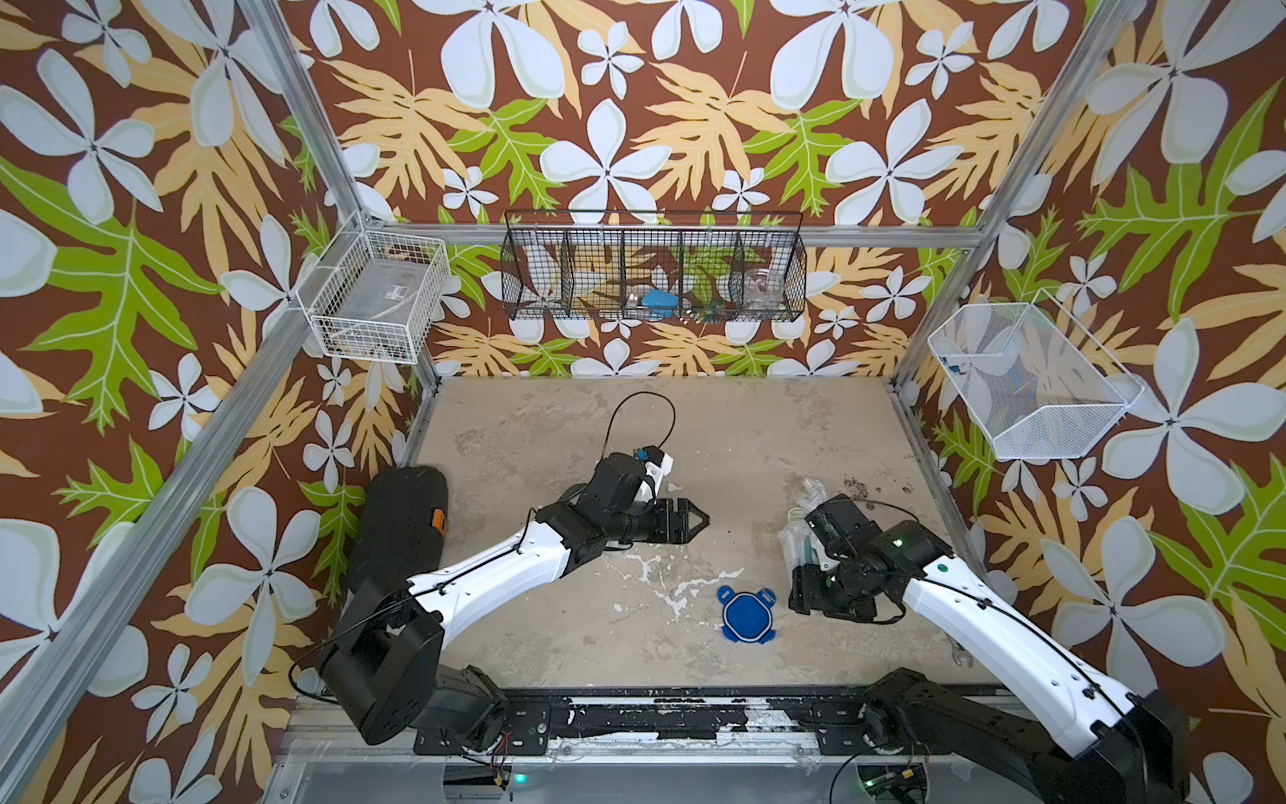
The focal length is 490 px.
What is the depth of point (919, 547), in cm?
54.8
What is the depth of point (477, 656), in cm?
82.7
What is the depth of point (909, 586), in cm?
52.7
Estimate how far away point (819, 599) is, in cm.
69.0
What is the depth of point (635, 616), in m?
0.872
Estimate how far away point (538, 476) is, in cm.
105.3
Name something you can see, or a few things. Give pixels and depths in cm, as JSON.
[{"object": "black base rail", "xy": [828, 721], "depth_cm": 76.1}]
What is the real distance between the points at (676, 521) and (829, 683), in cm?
39.4
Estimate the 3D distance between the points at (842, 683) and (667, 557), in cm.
35.5
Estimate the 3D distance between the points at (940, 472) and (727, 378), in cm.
53.4
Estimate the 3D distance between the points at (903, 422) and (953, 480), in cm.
17.6
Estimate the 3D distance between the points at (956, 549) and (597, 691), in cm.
74.1
